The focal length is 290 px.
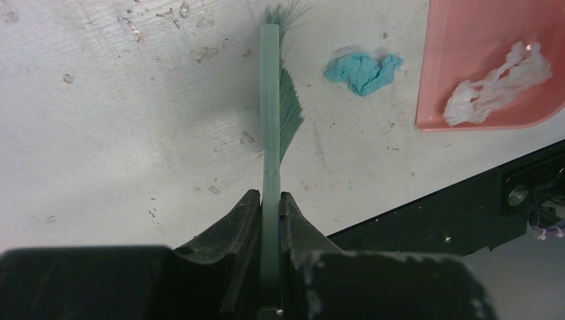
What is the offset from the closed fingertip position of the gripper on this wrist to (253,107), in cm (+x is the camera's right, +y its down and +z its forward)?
(-1.9, -6.7, 10.4)

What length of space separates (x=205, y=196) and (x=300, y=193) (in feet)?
0.318

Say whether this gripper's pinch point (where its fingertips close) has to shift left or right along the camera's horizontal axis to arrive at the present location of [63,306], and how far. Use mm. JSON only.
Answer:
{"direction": "left", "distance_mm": 17}

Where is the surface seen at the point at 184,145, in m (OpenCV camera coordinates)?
(-0.085, -0.016, 0.253)

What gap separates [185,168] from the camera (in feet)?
0.860

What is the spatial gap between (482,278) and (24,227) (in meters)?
0.584

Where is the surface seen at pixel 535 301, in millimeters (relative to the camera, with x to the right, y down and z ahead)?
(456, 246, 511)

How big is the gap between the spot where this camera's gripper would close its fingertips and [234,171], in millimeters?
132

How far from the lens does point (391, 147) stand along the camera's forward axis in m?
0.307

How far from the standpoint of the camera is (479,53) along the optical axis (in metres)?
0.284

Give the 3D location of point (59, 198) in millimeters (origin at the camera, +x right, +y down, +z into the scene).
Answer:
(-191, 30, 246)

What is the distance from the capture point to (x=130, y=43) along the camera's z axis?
0.697ft

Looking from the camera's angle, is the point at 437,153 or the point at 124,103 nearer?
the point at 124,103

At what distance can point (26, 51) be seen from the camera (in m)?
0.200

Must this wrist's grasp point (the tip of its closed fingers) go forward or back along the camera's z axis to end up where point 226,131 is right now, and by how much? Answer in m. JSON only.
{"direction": "forward", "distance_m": 0.108}

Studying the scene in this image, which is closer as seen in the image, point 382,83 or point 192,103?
point 192,103

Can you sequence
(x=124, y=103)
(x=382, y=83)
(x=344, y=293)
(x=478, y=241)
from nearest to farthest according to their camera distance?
(x=344, y=293) < (x=124, y=103) < (x=382, y=83) < (x=478, y=241)

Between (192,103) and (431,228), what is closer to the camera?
(192,103)

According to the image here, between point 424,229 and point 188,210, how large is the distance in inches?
11.47

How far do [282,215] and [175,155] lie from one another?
17.8 cm

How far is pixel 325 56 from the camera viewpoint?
9.86 inches

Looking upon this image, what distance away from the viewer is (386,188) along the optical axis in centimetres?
32.8

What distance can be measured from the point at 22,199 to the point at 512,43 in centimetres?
47.6

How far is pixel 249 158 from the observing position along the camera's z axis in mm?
273

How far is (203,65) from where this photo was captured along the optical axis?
23.0cm

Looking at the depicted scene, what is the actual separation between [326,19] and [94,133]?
211mm

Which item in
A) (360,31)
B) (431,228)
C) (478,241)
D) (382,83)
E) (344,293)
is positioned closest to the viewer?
(344,293)
